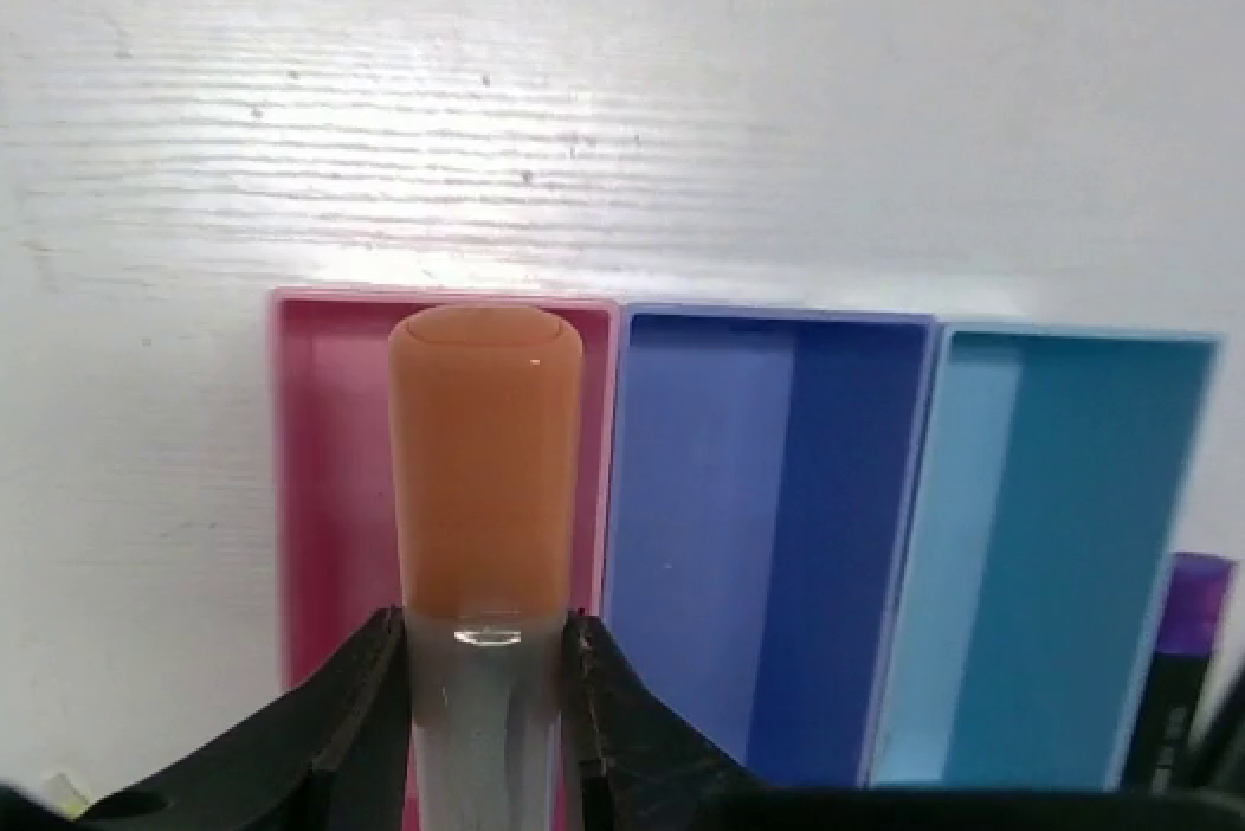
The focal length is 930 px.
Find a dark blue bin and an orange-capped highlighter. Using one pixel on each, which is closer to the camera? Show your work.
Dark blue bin: pixel (768, 427), depth: about 28.5 cm
Orange-capped highlighter: pixel (484, 389), depth: about 12.0 cm
Comparison: 12.0 < 28.5
Closer to the camera: orange-capped highlighter
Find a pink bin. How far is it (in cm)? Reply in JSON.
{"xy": [337, 533], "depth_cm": 27.4}
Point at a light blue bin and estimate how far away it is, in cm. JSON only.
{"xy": [1063, 427], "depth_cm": 27.0}
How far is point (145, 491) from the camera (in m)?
0.268
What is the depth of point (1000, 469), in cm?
29.8
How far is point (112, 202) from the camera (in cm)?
24.7
